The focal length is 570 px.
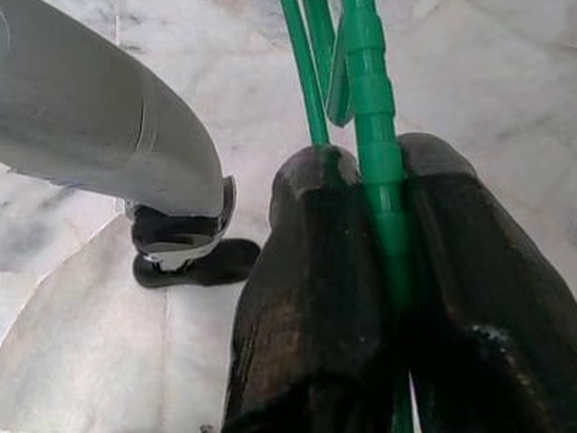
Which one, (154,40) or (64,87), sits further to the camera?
(154,40)

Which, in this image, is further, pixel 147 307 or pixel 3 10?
pixel 147 307

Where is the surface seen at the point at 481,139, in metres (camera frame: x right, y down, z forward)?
(0.325, -0.130, 0.944)

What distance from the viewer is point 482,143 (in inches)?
37.10

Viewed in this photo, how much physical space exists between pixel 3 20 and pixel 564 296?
294 mm

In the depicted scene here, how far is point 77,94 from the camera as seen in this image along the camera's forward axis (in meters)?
0.312

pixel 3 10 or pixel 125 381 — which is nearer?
pixel 3 10

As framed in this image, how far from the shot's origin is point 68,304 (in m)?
0.840

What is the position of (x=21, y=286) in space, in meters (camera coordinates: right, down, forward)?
(-0.385, 0.100, 0.849)

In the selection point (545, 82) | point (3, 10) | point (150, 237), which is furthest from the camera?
point (545, 82)

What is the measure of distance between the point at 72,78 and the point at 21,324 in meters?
0.625

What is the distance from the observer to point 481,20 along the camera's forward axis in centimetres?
103.1

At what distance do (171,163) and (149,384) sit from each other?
1.633 ft

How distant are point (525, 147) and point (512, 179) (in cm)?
6.5

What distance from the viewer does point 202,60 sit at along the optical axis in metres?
0.981

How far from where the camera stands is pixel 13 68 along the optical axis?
0.924 feet

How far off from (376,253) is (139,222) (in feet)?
1.593

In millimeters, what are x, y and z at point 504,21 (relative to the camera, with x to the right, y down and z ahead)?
(403, -363, 1030)

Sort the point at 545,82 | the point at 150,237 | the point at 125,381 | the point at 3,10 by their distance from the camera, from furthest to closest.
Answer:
the point at 545,82, the point at 125,381, the point at 150,237, the point at 3,10

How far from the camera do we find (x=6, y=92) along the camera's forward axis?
0.283 m

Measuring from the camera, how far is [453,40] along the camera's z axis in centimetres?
101.5

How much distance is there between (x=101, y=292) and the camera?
845mm
